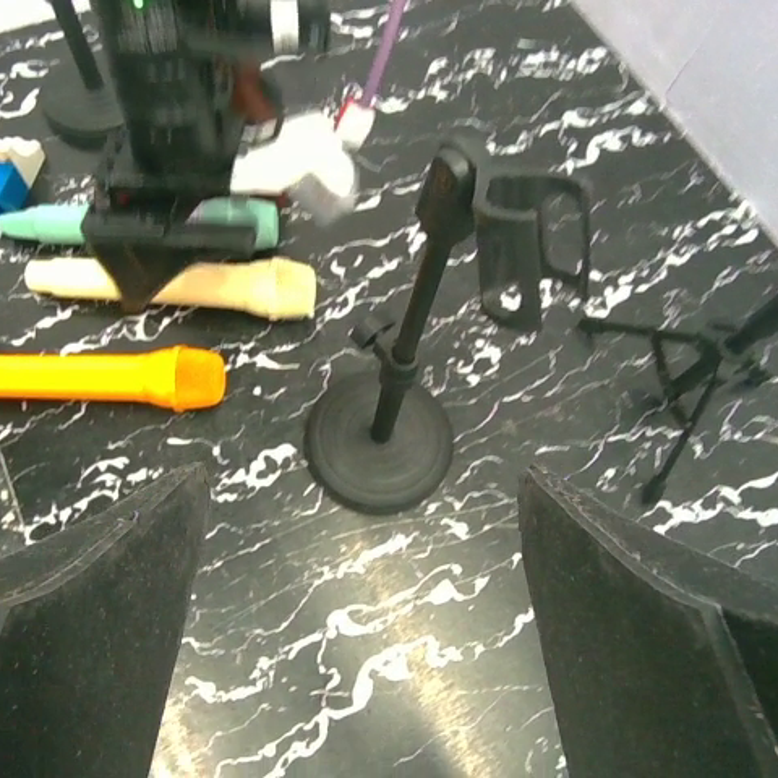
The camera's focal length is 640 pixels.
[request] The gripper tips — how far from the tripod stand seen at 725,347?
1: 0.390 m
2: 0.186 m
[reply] 1
